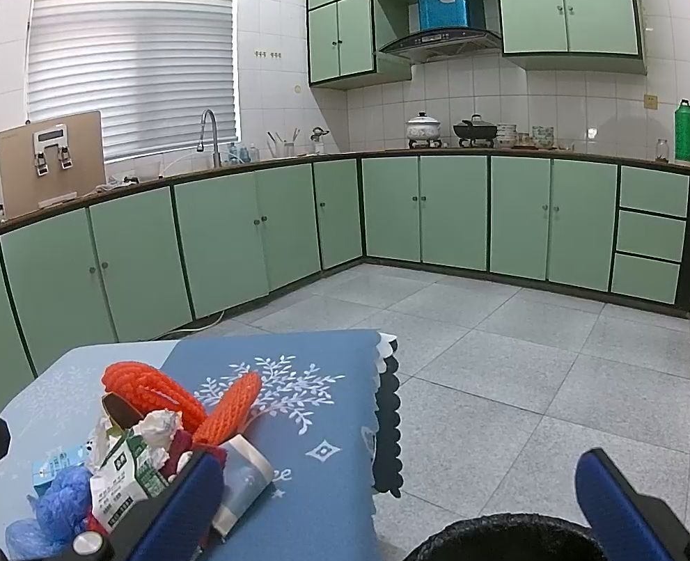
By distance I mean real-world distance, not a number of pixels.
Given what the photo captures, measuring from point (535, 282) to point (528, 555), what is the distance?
1946 mm

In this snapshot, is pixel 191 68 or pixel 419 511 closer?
pixel 419 511

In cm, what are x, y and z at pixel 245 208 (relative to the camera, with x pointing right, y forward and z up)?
(-52.7, 219.1, 38.5)

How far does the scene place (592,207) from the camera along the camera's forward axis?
1.87m

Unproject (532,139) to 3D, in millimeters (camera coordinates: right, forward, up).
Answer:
(1016, 2132, 820)

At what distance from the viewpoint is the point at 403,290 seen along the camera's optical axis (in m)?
2.35

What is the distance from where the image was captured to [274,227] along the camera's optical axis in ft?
7.71

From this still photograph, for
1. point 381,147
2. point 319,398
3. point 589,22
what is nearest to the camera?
point 319,398

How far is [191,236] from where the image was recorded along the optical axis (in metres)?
1.98

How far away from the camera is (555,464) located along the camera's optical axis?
3.049 ft

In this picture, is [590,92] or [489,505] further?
[590,92]

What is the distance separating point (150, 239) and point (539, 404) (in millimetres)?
1740

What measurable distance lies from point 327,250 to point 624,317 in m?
1.77

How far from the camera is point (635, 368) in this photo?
1.30 meters

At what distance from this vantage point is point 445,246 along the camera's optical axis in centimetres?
253.1

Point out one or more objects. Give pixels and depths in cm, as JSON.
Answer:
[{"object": "tiled floor", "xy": [538, 354], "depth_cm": 150.9}]

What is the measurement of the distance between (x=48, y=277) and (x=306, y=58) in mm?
2401

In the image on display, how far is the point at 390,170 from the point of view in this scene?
265.1 cm
